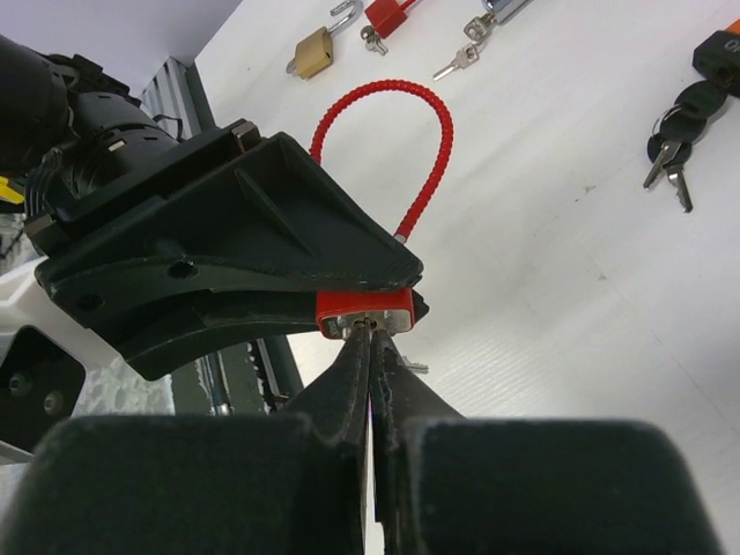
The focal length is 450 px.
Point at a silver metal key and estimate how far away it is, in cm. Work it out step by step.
Position in the image: (668, 149)
Edges: (645, 189), (674, 141)
Apparent size = √((674 − 645)² + (189 − 141)²) = 56 px
Actual size ≈ 3.1 cm
Depth = focal length × actual size ÷ apparent size = 450 × 3.1 ÷ 56 = 24.9 cm
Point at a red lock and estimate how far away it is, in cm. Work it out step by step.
Position in the image: (340, 311)
Edges: (317, 316), (412, 311)
Apparent size = √((412 − 317)² + (316 − 311)²) = 95 px
Actual size ≈ 3.2 cm
Depth = focal length × actual size ÷ apparent size = 450 × 3.2 ÷ 95 = 15.2 cm
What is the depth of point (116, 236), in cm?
15.0
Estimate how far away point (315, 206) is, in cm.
16.9
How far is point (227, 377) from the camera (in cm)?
44.0
